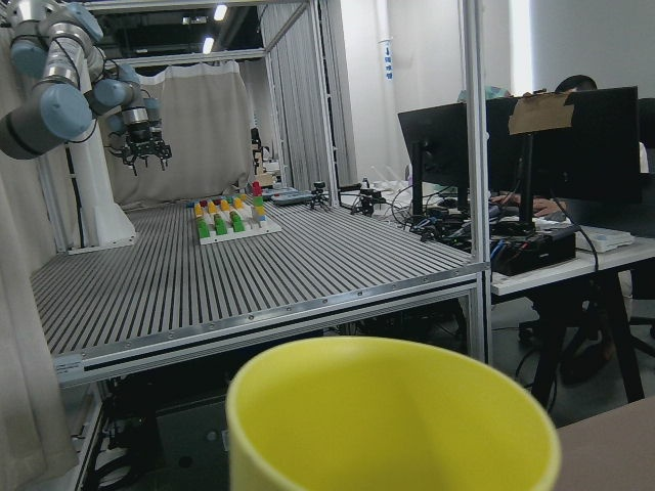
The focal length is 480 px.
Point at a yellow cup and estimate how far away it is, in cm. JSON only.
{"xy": [331, 413], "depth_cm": 15.9}
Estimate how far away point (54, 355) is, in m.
0.892
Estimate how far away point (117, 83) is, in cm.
141.8
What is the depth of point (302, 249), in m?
1.456
